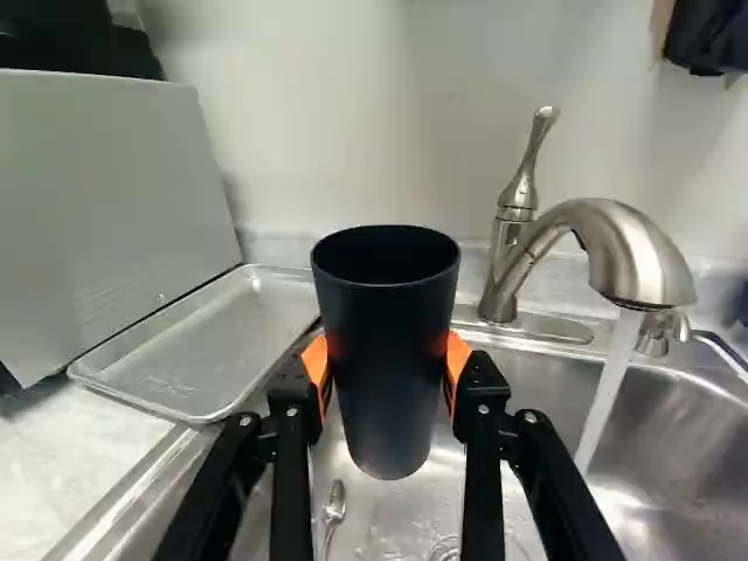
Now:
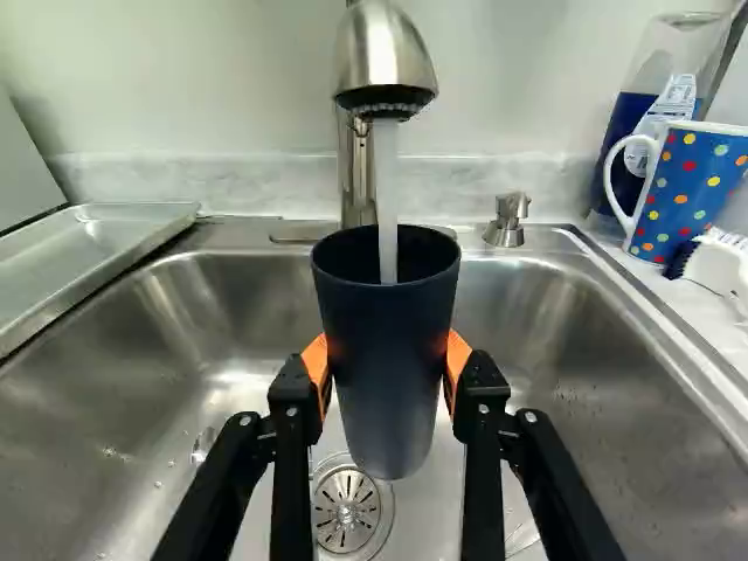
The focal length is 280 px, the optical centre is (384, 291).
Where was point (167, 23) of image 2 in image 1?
[352, 138]
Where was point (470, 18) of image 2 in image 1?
[622, 143]
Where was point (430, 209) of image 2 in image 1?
[555, 299]
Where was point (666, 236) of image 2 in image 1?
out of view
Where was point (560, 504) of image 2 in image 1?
on the gripper
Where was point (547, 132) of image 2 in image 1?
[690, 241]
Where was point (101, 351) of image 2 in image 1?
hidden
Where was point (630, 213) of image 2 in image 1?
out of view
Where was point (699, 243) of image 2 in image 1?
out of view
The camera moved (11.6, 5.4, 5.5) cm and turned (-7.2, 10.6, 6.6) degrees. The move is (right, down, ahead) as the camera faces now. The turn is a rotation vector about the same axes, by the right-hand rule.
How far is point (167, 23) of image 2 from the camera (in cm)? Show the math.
Same point in image 1: (352, 138)
Lens distortion: too large to triangulate
Estimated depth ≈ 34.5 cm
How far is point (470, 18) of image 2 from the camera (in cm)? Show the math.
Same point in image 1: (622, 143)
Lens distortion: small
Corrected for the turn = (622, 143) rotated by (7.2, -10.6, -6.6) degrees = (540, 94)
Shift in y = 94 − 18 = 76 px
Pixels from centre = 94 − 291 = -197 px
Depth = (focal length × move down − pixels from centre × move ahead) ÷ shift = (280 × 5.4 − (-197) × 5.5) ÷ 76 = (1512 − (-1083.5)) ÷ 76 = 2595.5 ÷ 76 = 34.2 cm
